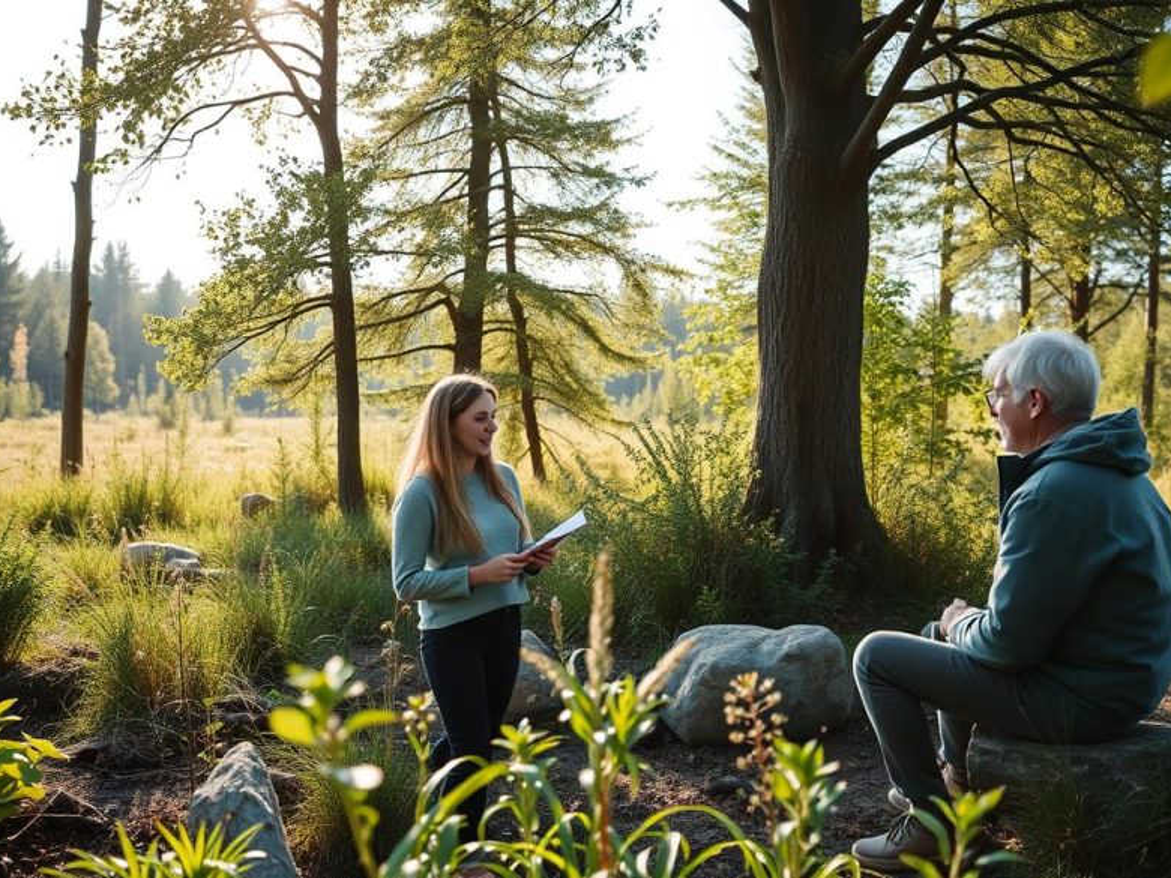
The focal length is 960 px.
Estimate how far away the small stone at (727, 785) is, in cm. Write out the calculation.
Edge pixels: (704, 790), (750, 782)
Physical size ≈ 18.9 cm
Apparent size = sqrt((750 - 704)^2 + (790 - 782)^2) = 47 px
Distance = focal length * physical size / apparent size = 960 * 18.9 / 47 = 386.0 cm
